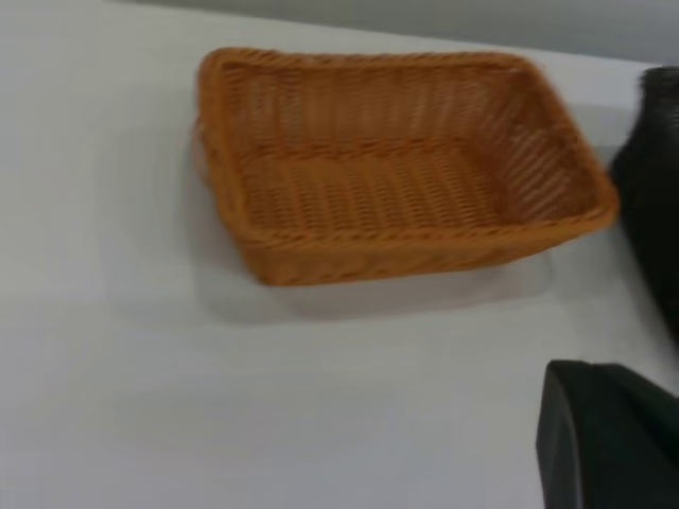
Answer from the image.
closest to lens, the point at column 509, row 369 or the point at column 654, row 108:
point at column 509, row 369
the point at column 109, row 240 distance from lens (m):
0.506
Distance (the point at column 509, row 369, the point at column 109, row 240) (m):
0.318
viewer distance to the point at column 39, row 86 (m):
0.593
